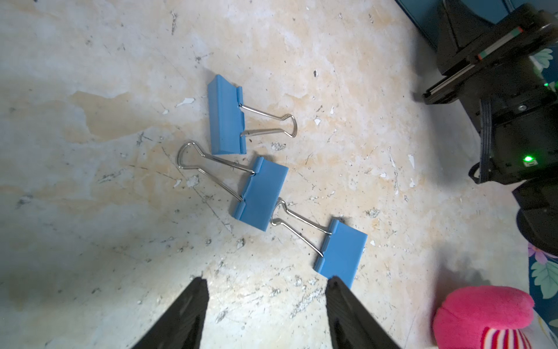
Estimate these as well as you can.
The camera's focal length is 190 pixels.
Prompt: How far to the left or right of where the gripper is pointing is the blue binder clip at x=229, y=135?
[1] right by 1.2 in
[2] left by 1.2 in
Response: [2]

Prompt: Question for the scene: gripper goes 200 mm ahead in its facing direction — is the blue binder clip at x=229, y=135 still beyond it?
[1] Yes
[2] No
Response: [2]

